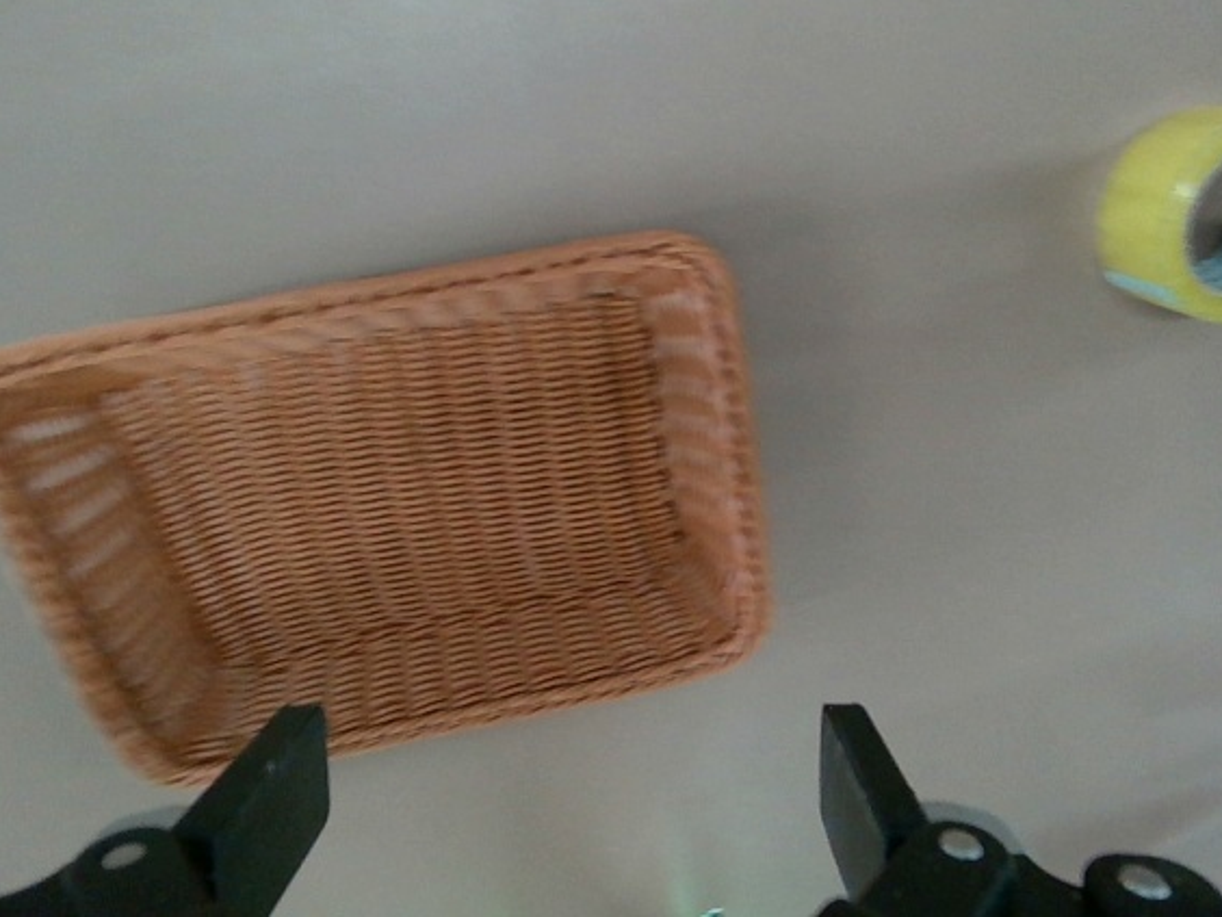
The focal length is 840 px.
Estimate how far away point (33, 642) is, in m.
0.45
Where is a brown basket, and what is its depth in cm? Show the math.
Position in the image: (731, 419)
Opposite edges: (25, 580), (753, 439)
Size in pixels = sqrt((753 - 25)**2 + (580 - 439)**2) = 742 px
Physical size ~ 34.4 cm
Distance from the camera = focal length * physical size / size in pixels = 840 * 34.4 / 742 = 38.9 cm
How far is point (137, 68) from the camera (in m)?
0.37
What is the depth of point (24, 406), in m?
0.37
